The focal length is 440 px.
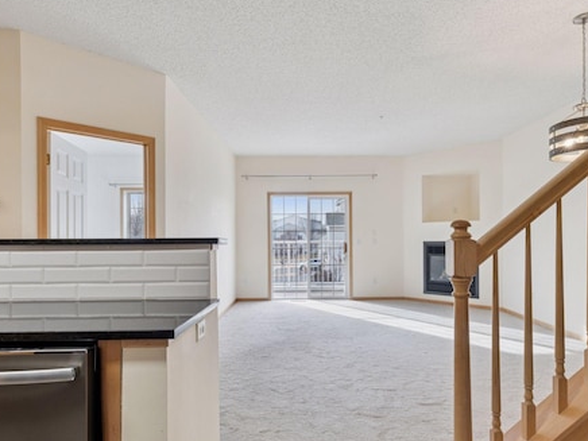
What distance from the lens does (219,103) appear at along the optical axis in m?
5.38

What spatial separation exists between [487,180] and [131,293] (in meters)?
6.74

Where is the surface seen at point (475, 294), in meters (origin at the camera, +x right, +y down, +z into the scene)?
(3.06, 1.26, 7.28)

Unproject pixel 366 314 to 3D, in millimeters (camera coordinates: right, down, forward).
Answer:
(1107, 1453, 6633)

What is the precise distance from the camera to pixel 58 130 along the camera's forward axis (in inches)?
151

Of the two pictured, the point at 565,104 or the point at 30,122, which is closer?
the point at 30,122

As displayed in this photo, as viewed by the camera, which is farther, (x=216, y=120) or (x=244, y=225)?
(x=244, y=225)

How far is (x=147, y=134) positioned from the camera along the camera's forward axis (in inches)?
171

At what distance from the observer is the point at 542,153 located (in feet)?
18.9

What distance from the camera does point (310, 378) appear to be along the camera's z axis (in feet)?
11.6

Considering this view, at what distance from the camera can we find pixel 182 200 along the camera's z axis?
4.95m

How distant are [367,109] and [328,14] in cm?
246

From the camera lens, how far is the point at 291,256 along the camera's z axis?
8592 mm

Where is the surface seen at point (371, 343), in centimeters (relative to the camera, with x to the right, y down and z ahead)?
(85, 135, 474)

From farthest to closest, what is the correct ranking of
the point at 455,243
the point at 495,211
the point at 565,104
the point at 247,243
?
1. the point at 247,243
2. the point at 495,211
3. the point at 565,104
4. the point at 455,243

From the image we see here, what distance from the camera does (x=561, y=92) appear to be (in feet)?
16.1

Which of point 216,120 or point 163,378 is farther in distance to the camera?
point 216,120

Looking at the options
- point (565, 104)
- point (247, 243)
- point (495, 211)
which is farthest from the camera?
point (247, 243)

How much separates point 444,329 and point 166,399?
4.84 meters

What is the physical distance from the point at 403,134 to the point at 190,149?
10.9 ft

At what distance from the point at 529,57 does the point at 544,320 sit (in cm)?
340

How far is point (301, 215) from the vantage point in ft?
28.2

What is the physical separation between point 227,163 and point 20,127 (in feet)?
13.8
